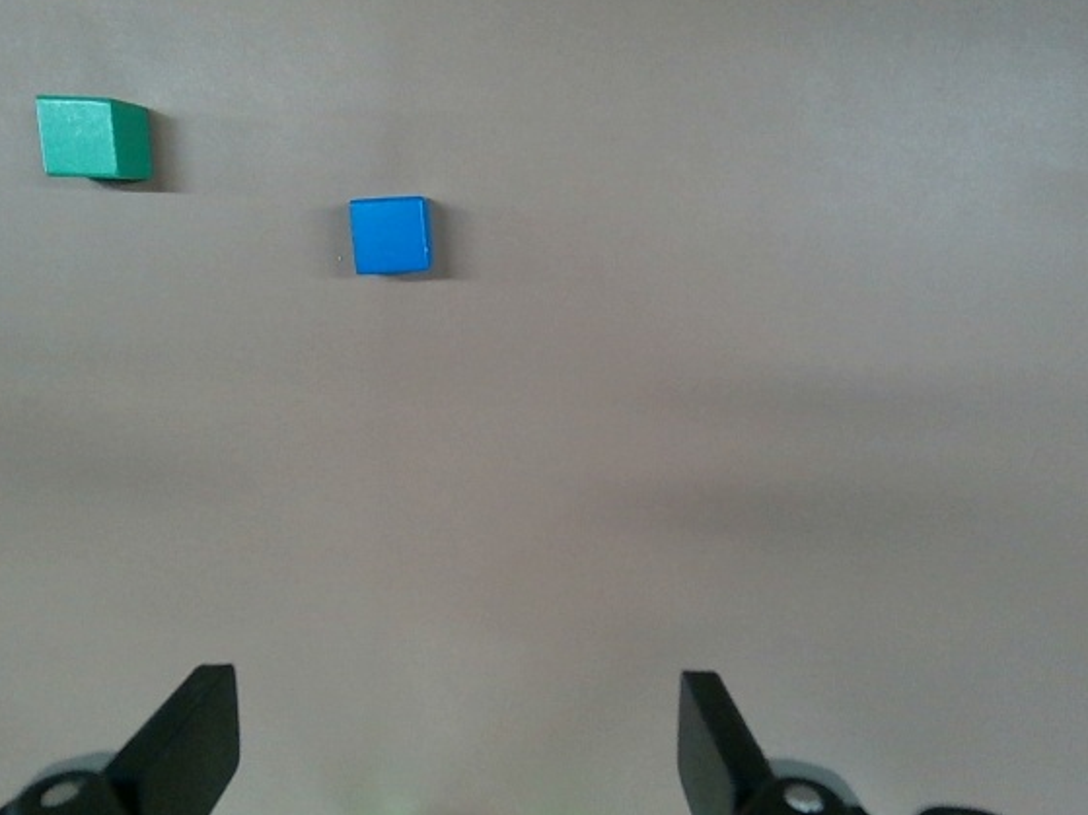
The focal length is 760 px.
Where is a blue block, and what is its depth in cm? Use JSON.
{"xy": [392, 234], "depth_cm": 51.4}
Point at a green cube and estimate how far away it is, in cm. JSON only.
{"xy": [92, 139], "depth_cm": 48.6}
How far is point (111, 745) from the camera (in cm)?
67.2
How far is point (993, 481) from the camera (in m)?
0.613
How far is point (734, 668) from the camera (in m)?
0.659
